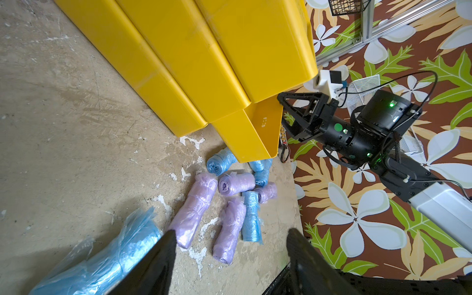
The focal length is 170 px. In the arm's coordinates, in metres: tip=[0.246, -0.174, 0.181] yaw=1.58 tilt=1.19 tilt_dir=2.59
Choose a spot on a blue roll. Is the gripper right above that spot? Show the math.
Blue roll: pixel (102, 260)
Where the gripper would land: (127, 233)
Error right in the image ~ -0.016 m
Error up in the image ~ -0.020 m
Image right, in the arm's axes = (cos(yaw), sin(yaw)) = (cos(1.58), sin(1.58)) = (-0.009, 1.000)
Image up, in the arm's axes = (-sin(yaw), cos(yaw)) = (-1.000, -0.009)
Move = error right * image right + error up * image up = -0.016 * (-0.009, 1.000) + (-0.020) * (-1.000, -0.009) = (0.020, -0.016) m
Goal = tip + move = (0.246, -0.174) + (0.020, -0.016) = (0.266, -0.190) m
Length of the move = sqrt(0.020**2 + (-0.016)**2) = 0.026 m
Lined up (within 0.02 m)? 0.026 >= 0.02, so no
